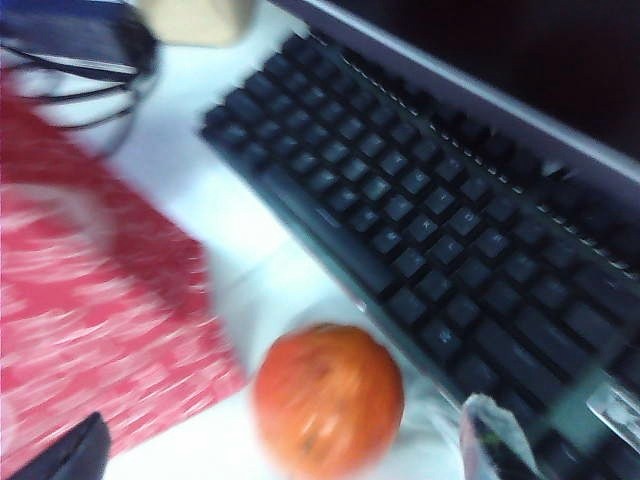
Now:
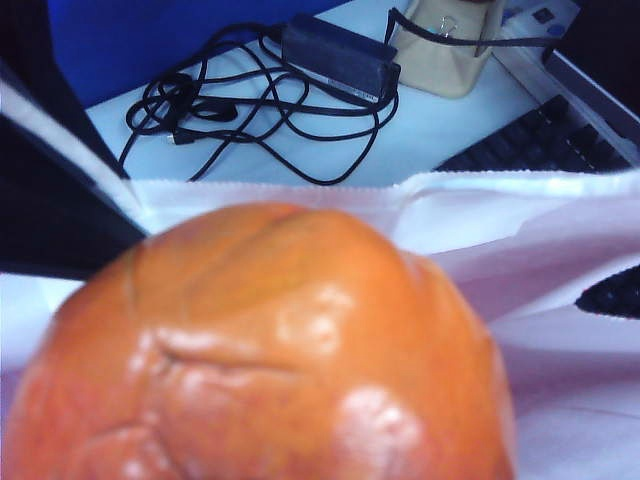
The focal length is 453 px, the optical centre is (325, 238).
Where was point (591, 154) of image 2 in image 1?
[365, 68]
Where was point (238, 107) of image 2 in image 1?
out of view
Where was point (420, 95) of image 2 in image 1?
[189, 52]
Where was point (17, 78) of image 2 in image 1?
out of view
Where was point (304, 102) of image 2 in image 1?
[59, 93]
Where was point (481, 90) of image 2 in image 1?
[261, 29]
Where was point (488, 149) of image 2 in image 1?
[247, 93]
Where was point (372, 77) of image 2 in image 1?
[108, 43]
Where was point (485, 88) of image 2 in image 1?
[265, 26]
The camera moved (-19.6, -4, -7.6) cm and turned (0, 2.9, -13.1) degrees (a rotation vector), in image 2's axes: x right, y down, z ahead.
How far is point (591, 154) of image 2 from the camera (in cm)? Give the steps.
In image 1: (365, 68)
Lens distortion: small
Without the rotation = (365, 68) rotated by (0, -2.9, 13.1) degrees = (379, 80)
Parallax in x = 379 - 591 = -212 px
Pixels from centre = 379 - 325 = 54 px
Depth = (focal length * move right - pixels from centre * move ahead) / parallax = (453 * (-19.6) - 54 * (-7.6)) / (-212) = (-8878.8 - (-410.4)) / (-212) = -8468.4 / (-212) = 39.9 cm
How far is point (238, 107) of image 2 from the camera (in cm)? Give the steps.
In image 1: out of view, so can't triangulate
Depth ~ 45.6 cm
